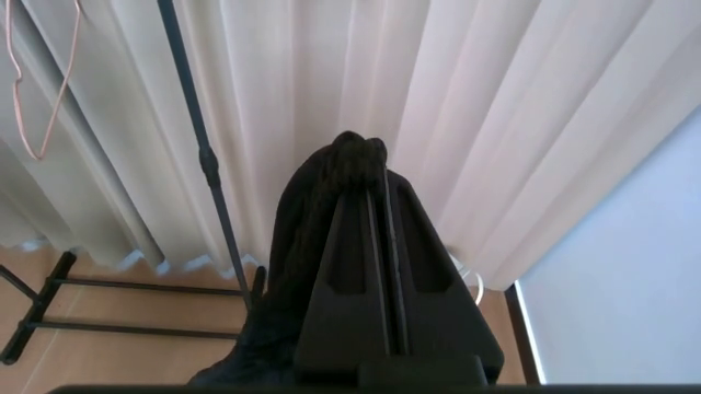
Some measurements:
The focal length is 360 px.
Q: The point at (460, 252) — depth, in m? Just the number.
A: 1.280
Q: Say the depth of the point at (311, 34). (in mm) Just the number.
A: 705
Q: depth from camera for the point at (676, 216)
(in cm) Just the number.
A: 79.7
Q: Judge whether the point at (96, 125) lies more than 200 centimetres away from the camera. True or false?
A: false
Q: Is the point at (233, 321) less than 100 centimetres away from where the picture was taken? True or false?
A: false
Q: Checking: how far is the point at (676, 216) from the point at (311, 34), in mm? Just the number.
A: 897
